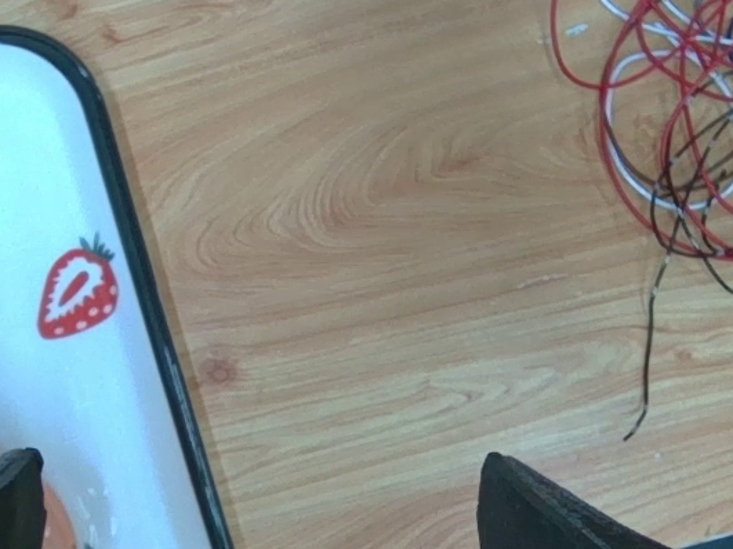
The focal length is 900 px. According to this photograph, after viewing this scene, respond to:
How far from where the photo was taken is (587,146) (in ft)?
1.234

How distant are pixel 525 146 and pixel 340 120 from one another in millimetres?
75

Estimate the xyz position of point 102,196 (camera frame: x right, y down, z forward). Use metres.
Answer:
(-0.103, -0.030, 0.344)

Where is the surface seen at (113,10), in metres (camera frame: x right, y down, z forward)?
(-0.103, -0.106, 0.362)

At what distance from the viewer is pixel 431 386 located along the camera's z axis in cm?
36.0

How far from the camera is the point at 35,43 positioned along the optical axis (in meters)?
0.342

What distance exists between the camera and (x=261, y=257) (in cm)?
35.9

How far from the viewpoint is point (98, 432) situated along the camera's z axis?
0.341m

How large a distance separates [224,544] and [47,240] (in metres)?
0.138

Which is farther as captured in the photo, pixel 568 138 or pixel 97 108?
pixel 568 138

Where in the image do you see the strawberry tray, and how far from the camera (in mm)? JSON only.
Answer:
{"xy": [158, 346], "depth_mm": 336}

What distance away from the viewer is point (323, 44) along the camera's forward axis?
370mm

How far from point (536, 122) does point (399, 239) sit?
7.2 cm

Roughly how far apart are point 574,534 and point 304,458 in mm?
254

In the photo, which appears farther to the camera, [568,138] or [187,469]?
[568,138]

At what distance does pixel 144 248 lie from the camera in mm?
337

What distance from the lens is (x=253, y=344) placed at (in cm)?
35.5
